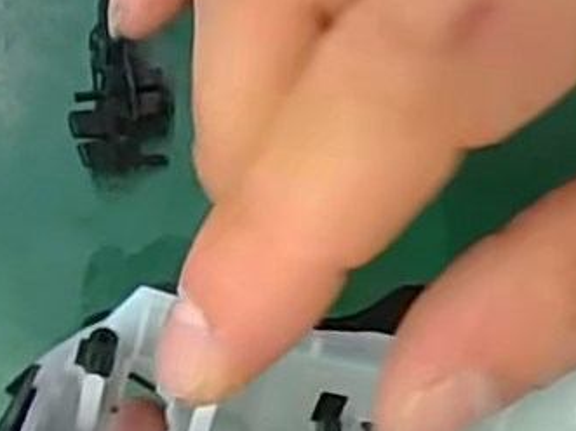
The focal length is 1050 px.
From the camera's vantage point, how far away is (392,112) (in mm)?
123

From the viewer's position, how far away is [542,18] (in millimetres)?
125

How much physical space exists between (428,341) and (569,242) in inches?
0.98

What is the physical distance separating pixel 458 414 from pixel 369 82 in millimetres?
54

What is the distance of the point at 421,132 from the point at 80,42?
220 mm

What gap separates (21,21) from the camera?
12.85 inches

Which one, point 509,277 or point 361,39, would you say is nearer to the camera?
point 361,39

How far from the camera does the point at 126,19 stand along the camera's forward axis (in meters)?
0.19

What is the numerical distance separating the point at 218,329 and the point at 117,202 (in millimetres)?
181

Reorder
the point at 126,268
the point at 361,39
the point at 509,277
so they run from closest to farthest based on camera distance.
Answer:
the point at 361,39, the point at 509,277, the point at 126,268

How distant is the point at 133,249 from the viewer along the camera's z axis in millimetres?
303

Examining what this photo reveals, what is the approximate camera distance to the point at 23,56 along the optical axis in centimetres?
32.3

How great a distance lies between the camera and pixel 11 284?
11.80 inches

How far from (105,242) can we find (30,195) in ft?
0.09

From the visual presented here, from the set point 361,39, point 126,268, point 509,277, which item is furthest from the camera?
point 126,268

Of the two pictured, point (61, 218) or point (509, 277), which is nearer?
point (509, 277)

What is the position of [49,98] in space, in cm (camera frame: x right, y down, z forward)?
(-7.3, -3.6, 31.7)

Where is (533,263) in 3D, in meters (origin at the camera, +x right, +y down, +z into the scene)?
(0.035, 0.007, 0.151)

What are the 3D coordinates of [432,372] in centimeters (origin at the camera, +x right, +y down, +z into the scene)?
(2.0, 2.2, 14.8)

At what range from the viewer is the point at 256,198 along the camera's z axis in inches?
5.17

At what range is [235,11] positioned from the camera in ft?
0.47
